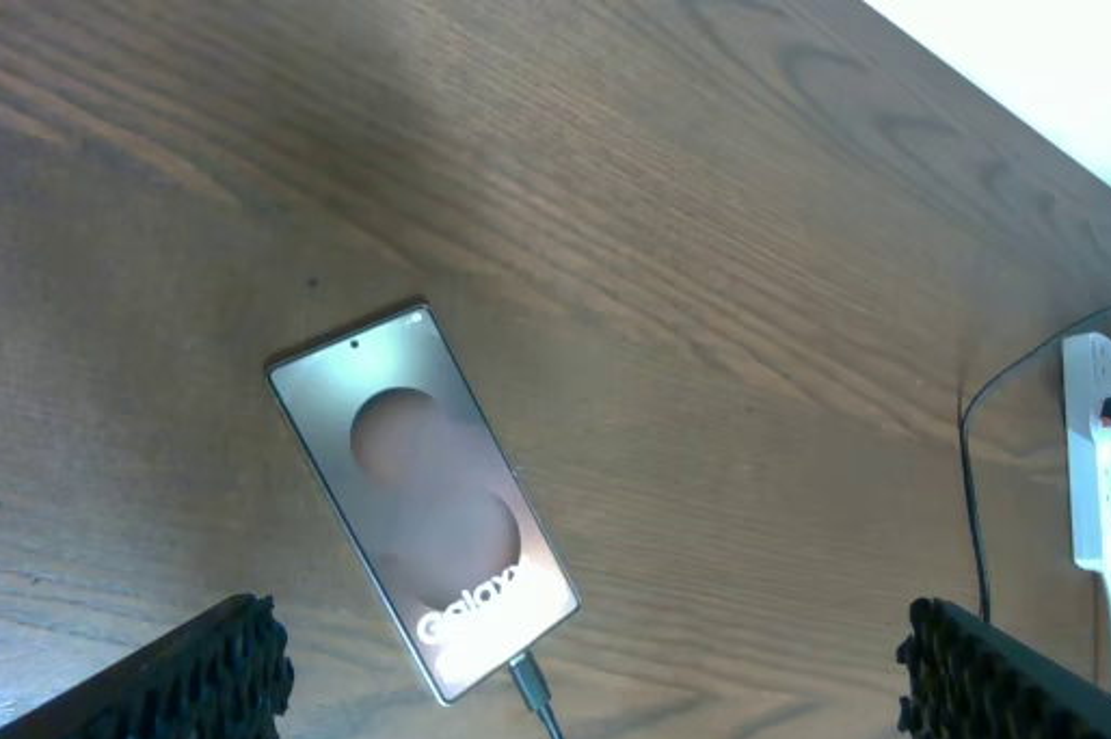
Could you tell me the width of the phone?
=> ~7.5 cm
Could you tell me how long the phone is in the real world?
=> ~16.1 cm
Depth to the phone, please.
=> ~30.4 cm
